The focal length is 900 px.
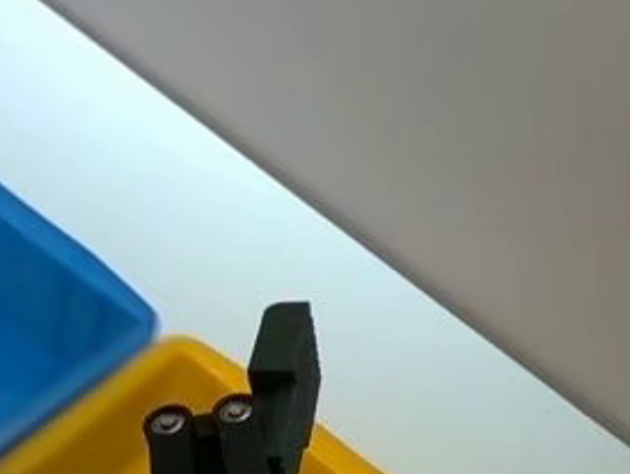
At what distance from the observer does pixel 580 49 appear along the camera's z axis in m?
0.44

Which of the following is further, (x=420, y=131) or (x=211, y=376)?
(x=420, y=131)

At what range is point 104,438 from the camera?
15.91 inches

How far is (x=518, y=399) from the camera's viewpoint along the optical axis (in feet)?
1.79

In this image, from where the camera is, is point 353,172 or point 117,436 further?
point 353,172

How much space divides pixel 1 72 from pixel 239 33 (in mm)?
159

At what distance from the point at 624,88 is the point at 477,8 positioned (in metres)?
0.09

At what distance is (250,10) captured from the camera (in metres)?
0.58

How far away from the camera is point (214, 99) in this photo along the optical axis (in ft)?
2.09

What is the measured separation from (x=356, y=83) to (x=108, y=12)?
0.21 metres

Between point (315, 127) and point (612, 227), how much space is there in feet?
0.68

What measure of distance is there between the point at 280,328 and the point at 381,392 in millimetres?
359

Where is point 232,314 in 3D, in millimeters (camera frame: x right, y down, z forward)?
(-45, 45, 534)

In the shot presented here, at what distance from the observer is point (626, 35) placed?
16.69 inches

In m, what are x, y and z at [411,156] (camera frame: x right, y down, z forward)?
(0.059, -0.049, 0.549)

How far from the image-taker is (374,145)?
564 millimetres

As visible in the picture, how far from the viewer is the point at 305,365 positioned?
6.81 inches

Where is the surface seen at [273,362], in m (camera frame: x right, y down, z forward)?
(-0.007, 0.023, 0.168)

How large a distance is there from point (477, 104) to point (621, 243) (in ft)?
0.37

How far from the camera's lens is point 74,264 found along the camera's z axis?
435 millimetres
